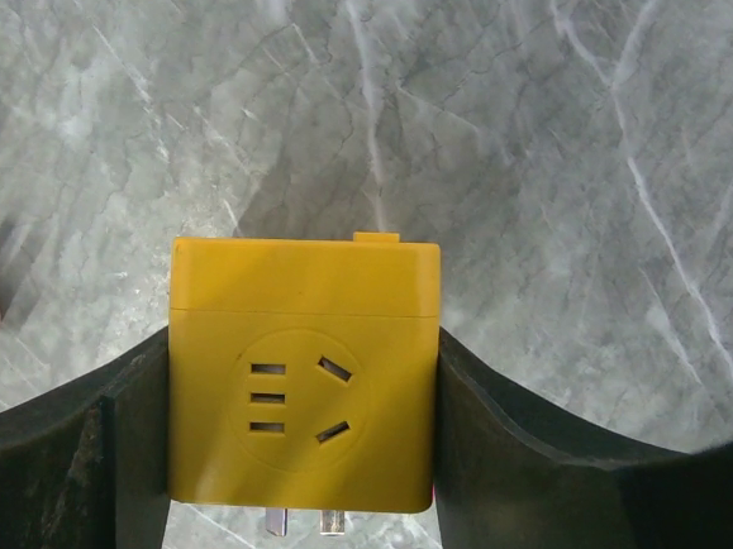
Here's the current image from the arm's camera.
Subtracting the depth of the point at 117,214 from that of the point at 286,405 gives -0.05 meters.
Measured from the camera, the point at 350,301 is 0.12 meters away.
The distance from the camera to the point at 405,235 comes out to 0.17 meters.
